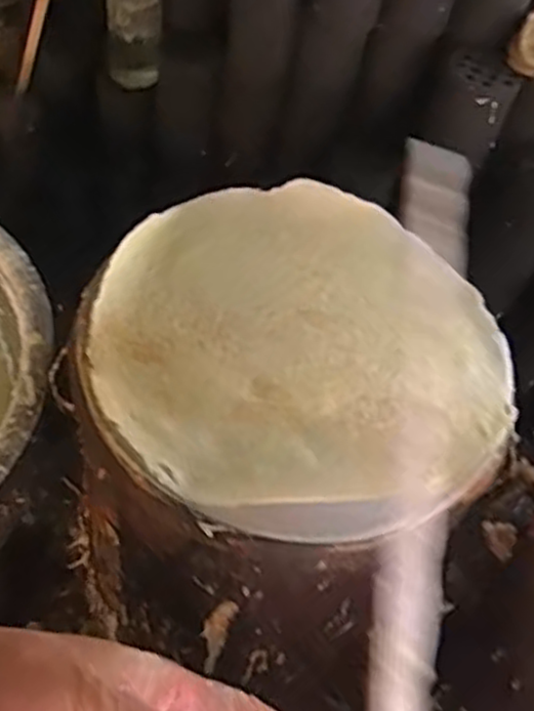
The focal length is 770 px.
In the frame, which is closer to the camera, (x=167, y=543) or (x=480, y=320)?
(x=167, y=543)

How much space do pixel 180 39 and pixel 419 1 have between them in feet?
1.162

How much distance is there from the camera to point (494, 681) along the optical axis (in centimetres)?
61.4

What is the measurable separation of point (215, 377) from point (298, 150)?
67.5 centimetres

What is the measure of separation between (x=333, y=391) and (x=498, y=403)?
14.3 centimetres

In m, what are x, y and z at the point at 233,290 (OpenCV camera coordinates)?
(-0.031, -0.060, 0.707)

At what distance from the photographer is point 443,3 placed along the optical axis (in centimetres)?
103.9

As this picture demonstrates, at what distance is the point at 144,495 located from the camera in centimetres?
60.0

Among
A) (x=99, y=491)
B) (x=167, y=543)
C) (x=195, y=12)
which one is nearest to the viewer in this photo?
(x=167, y=543)

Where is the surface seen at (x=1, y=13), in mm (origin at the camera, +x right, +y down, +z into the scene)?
(-709, -913, 1951)

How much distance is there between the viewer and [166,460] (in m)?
0.592

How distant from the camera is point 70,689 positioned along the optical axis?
27.9 centimetres

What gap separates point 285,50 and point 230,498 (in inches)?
29.86

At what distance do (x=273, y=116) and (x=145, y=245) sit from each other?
557 mm

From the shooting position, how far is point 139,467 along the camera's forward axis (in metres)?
0.592

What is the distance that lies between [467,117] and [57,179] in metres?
0.703

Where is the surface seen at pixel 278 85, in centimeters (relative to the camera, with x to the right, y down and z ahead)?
(1.8, -41.0, 114.4)

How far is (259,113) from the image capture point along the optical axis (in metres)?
1.184

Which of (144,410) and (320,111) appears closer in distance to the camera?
(144,410)

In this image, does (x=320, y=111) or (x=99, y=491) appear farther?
(x=320, y=111)

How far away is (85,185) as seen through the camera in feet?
4.321

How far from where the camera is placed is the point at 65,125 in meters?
1.264

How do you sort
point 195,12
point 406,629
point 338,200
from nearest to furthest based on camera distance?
point 406,629
point 338,200
point 195,12
